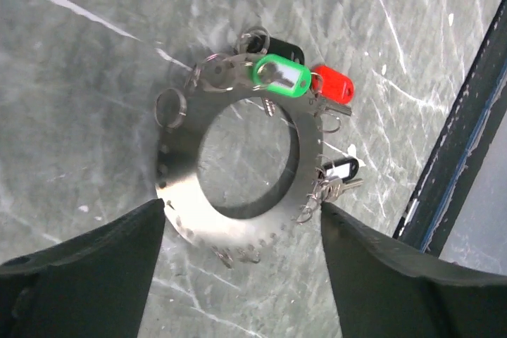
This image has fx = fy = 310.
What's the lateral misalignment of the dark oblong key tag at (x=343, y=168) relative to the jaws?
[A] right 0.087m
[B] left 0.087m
[A]
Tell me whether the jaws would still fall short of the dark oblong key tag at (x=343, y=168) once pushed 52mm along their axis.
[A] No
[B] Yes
[B]
